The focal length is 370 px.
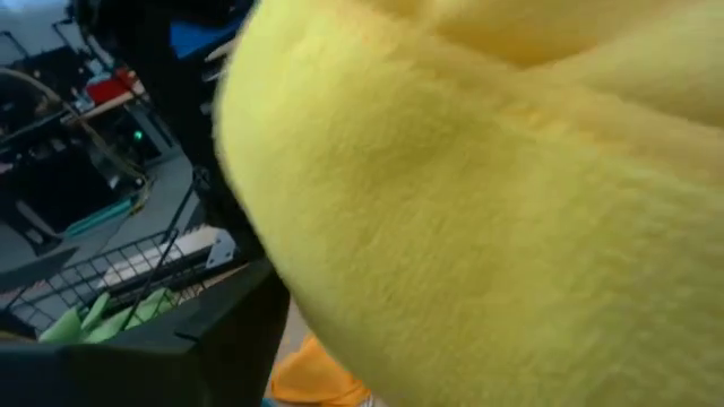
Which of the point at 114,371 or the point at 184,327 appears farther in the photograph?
the point at 184,327

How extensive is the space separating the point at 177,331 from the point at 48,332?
0.625 metres

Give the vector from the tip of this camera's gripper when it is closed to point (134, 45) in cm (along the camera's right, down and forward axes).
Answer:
(-26.4, -19.7, 28.9)

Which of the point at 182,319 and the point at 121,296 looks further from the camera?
the point at 121,296

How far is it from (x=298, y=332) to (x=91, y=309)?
37.0 cm

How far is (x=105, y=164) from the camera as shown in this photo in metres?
3.989

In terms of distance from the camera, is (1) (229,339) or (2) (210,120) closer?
(1) (229,339)

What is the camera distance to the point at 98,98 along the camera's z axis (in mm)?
4078

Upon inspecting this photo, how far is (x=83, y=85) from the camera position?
4020mm

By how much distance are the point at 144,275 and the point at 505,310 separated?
0.764 meters

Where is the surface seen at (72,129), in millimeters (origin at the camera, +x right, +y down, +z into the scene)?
(-3054, -817, 3796)

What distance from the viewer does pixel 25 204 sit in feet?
11.529

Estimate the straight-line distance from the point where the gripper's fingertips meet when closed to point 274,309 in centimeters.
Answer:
3.9

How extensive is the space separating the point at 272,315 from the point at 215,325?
0.074 ft

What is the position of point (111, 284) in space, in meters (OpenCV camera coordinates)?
(-0.484, 0.147, 0.694)

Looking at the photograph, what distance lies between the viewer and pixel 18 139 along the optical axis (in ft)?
11.605

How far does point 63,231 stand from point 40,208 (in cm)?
29.3

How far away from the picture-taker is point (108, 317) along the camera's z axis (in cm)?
56.4

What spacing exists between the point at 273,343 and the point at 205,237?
0.692m

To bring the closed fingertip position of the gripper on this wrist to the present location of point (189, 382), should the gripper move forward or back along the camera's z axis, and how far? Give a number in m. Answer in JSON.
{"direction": "back", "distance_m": 0.054}

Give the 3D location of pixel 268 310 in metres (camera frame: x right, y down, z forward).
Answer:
(-0.022, 0.023, 0.083)

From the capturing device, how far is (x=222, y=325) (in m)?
0.065

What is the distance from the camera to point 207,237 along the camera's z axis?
711 millimetres

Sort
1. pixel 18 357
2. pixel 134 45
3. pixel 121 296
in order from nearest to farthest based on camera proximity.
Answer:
1. pixel 18 357
2. pixel 134 45
3. pixel 121 296

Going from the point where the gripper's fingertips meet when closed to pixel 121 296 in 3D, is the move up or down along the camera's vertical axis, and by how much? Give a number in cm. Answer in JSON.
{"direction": "down", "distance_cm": 13.9}

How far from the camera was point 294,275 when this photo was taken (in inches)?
3.08

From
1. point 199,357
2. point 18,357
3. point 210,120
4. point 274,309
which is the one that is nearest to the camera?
point 18,357
